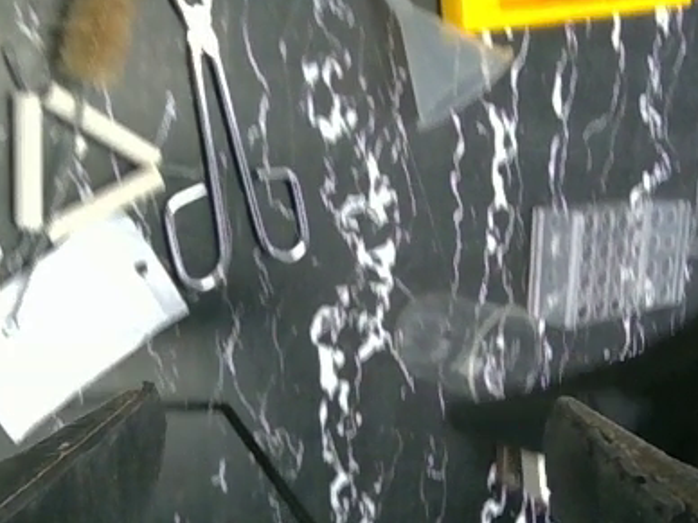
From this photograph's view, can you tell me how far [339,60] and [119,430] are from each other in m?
0.323

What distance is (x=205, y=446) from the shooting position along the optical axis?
40.1 cm

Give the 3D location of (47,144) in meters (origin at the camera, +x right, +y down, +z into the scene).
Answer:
(-0.127, -0.049, 0.333)

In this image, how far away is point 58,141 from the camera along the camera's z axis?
0.335 m

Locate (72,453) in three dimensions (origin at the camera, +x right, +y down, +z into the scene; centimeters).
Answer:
(-3.7, 2.6, 10.4)

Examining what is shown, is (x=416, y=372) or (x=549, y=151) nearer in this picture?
(x=416, y=372)

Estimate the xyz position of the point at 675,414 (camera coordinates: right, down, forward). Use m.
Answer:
(0.108, 0.051, 0.252)

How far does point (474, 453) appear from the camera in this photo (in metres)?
0.526

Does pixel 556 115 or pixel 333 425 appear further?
pixel 556 115

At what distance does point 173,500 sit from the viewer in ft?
1.294

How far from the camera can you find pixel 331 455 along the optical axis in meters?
0.452

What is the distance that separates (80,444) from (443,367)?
0.389 metres

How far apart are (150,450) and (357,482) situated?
1.135ft

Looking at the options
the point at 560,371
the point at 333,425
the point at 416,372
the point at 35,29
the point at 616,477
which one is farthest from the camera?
the point at 560,371

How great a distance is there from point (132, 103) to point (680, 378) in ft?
0.831

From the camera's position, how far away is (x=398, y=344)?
1.538 ft

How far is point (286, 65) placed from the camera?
39.5cm

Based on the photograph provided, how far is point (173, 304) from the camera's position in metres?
0.372

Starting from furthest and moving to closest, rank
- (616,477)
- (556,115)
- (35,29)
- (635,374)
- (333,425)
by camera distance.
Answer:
(556,115)
(333,425)
(35,29)
(635,374)
(616,477)

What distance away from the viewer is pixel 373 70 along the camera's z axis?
1.402 ft

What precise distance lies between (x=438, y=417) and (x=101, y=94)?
28.6 centimetres

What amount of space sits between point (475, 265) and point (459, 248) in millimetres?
19

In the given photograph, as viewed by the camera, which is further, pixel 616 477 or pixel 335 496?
pixel 335 496
